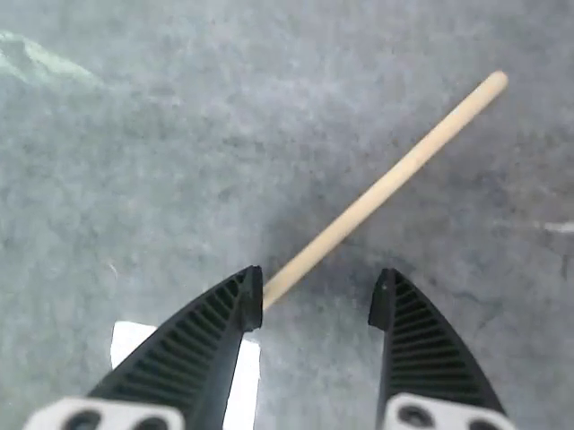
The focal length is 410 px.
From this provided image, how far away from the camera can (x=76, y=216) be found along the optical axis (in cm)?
16.0

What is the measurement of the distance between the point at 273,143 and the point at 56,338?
11.7 centimetres

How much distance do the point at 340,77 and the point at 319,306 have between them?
0.262ft

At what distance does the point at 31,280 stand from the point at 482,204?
6.78 inches

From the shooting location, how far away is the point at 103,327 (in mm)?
160

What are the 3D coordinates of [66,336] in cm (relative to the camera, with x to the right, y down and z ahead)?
(-8.6, 5.0, 16.4)

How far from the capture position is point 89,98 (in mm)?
154

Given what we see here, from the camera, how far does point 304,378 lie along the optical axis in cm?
14.6

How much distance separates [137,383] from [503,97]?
0.431 feet

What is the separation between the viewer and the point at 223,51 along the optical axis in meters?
0.144

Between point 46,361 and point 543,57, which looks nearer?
point 543,57

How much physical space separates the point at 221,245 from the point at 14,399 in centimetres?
11.2

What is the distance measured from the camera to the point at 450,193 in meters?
0.134

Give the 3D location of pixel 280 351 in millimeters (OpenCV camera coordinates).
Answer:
(-1, 50, 146)

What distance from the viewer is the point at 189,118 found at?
148 millimetres

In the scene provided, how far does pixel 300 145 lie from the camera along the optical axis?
14.2 centimetres

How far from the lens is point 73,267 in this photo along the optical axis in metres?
0.162

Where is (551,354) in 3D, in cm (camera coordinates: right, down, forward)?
(8.6, 4.6, 13.1)

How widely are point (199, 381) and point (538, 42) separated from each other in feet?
0.452
